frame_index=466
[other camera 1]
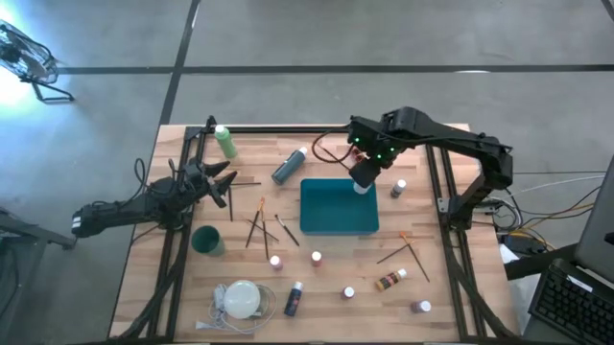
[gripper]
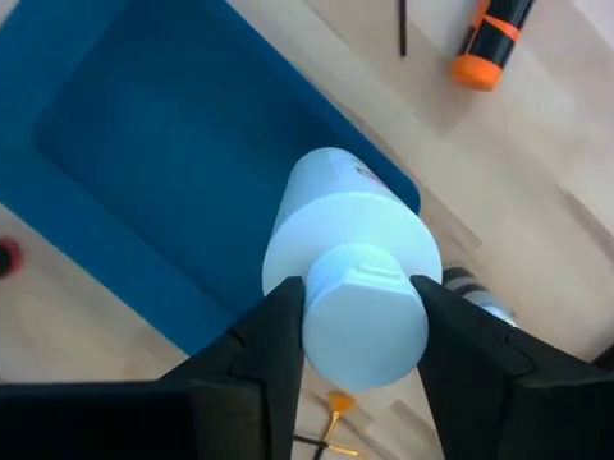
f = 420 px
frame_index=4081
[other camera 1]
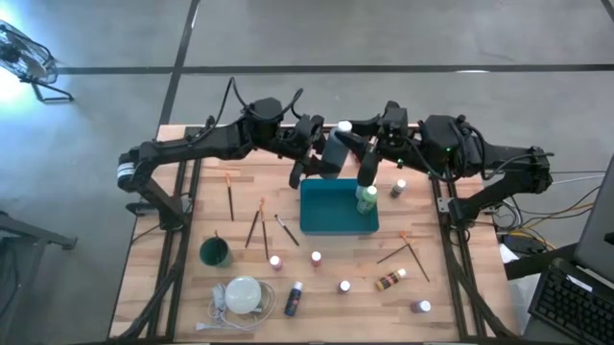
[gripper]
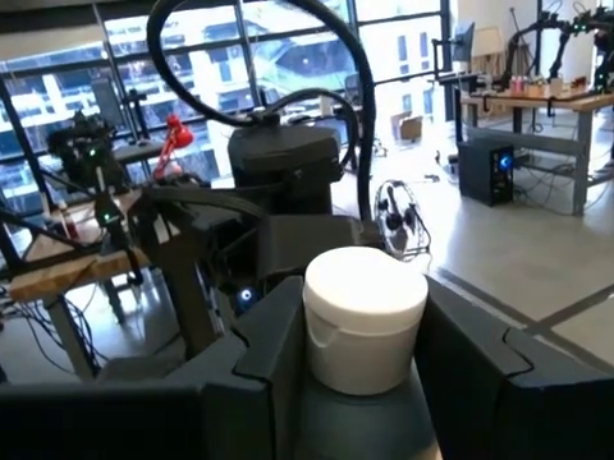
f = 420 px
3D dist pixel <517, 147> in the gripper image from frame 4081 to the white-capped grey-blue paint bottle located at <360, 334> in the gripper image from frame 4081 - 377.1 centimetres
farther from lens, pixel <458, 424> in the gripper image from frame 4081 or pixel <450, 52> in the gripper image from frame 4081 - pixel <450, 52> in the gripper image from frame 4081
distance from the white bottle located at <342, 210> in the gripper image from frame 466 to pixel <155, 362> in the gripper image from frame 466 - 30.4 centimetres
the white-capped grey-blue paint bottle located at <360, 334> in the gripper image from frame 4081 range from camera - 8.0 centimetres
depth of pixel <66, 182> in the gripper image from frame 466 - 32.3 centimetres
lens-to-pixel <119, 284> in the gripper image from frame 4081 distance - 288.0 centimetres
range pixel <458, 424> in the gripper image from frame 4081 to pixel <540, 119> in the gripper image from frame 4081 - 408.6 centimetres
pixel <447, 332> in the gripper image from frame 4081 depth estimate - 8.1 centimetres
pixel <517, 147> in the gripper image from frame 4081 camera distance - 335.3 centimetres
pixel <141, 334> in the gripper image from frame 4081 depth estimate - 246.2 centimetres
